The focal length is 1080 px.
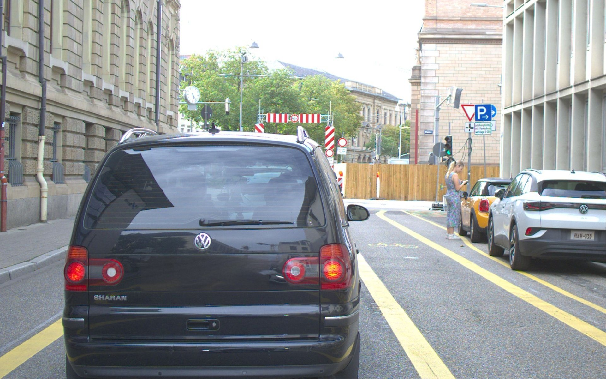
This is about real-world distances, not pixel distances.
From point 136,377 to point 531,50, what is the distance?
38.7 metres

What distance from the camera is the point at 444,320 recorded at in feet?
36.3

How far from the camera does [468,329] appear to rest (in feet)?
34.4

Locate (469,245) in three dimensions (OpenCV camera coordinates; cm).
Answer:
(353, 124, 2260)

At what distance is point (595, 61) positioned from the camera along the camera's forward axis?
108 feet

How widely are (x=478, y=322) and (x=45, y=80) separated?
16981mm

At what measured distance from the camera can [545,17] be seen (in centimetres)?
3876

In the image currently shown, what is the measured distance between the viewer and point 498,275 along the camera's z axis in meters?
16.1

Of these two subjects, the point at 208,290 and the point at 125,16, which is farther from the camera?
the point at 125,16

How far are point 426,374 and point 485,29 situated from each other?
190ft

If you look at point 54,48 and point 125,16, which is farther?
point 125,16

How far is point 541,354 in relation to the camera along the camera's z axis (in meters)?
9.11

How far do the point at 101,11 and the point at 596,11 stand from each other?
1512 centimetres

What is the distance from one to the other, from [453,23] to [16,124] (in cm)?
4498

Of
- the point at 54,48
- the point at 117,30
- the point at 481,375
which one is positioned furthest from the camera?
the point at 117,30

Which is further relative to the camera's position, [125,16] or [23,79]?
[125,16]

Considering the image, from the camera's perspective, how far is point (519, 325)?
10.9 m

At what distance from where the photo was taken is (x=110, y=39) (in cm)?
3388

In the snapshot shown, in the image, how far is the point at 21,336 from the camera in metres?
10.0

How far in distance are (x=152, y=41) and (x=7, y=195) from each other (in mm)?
21855

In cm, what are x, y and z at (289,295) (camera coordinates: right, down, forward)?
(-6, 60, 592)

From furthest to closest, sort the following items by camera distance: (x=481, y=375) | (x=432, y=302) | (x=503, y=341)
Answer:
(x=432, y=302) → (x=503, y=341) → (x=481, y=375)

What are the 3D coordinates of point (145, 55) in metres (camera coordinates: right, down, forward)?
(-6.14, -5.13, 42.83)
